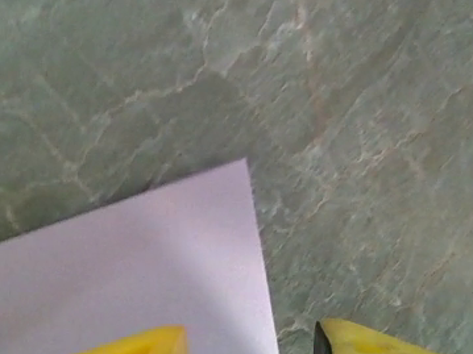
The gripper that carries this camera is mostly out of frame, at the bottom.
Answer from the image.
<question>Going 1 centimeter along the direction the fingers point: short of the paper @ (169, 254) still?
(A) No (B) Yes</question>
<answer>B</answer>
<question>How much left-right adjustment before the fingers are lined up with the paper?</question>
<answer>left 1.9 centimeters</answer>
